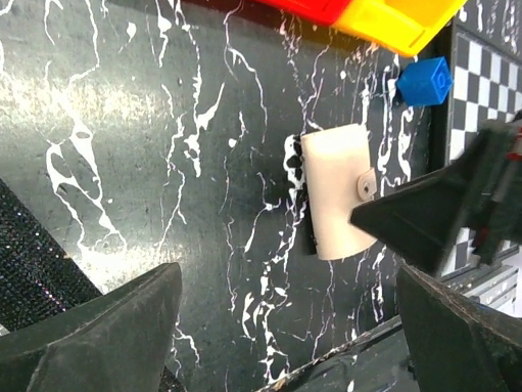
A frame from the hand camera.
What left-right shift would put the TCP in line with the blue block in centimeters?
13 cm right.
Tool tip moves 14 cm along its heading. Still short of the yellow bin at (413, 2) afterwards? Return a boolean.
True
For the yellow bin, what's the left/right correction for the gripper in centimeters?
11 cm right.
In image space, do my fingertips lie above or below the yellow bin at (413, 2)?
Below.
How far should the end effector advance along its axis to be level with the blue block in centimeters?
27 cm.
